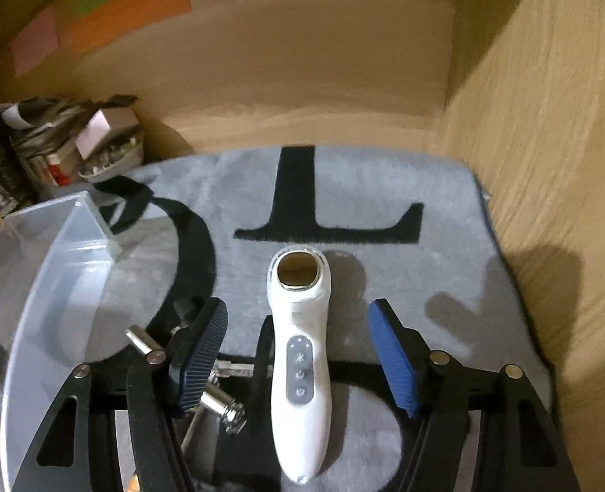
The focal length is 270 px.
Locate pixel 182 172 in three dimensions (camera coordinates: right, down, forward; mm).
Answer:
(-146, -89, 300)

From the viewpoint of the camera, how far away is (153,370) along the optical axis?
0.06 meters

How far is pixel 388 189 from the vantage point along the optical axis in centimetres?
26.2

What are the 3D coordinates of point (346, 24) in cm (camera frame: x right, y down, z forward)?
(5.2, -25.1, 23.0)

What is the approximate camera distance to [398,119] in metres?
0.32

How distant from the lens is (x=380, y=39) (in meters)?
0.24

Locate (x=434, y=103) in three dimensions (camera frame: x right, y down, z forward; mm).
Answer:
(176, -186, 292)

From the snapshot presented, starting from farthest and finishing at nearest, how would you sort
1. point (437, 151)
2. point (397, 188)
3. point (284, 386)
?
point (437, 151) > point (397, 188) > point (284, 386)

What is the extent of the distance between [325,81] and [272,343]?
0.29 metres

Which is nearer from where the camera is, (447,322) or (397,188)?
(447,322)

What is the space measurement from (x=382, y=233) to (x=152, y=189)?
0.857ft

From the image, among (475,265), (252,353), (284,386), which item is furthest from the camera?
(475,265)

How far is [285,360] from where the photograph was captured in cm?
14.6

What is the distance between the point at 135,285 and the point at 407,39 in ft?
1.28

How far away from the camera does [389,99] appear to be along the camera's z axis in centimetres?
29.7

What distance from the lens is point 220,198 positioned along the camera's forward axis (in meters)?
0.27

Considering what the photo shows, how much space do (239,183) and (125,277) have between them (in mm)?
153

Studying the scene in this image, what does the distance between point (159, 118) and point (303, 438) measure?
404 mm

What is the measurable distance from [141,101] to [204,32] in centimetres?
13.9

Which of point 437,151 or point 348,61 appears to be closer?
point 348,61

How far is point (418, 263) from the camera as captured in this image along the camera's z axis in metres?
0.21

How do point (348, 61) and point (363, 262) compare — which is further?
point (348, 61)

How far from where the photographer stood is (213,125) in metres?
0.33
